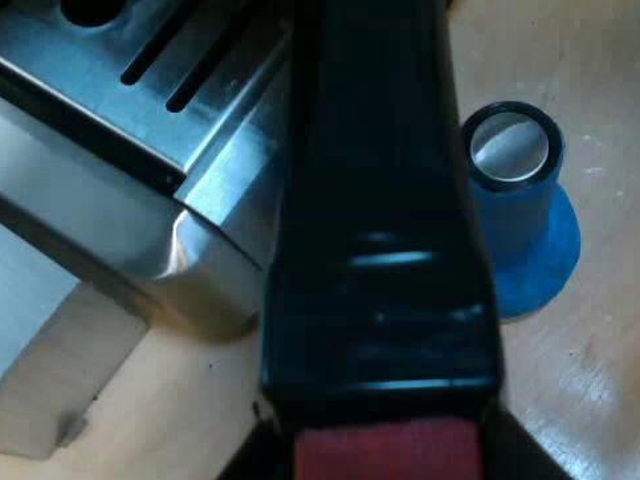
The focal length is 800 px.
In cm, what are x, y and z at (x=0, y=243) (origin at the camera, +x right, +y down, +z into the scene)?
(-8.5, 0.1, 22.0)

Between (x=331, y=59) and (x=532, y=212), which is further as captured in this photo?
(x=532, y=212)

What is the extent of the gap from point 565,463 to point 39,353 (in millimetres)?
148

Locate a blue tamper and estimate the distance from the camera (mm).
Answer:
[520, 219], 199 mm

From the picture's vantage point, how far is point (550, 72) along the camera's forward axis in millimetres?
269

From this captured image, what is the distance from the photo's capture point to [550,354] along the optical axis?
23.6cm

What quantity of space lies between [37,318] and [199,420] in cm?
6.2

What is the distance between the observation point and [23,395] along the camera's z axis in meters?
0.218

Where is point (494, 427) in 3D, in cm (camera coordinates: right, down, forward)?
(2.1, 2.3, 9.6)

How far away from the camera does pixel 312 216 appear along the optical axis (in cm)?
9.2

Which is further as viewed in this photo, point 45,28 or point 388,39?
point 45,28

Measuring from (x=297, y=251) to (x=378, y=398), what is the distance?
19mm

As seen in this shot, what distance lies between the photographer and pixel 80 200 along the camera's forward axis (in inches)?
8.58

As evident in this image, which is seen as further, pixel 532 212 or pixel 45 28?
pixel 45 28

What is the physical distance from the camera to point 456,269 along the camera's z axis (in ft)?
0.285

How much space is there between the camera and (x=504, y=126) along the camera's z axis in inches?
7.46

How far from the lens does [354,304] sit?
86 mm

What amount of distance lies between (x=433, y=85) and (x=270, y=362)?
0.041 metres
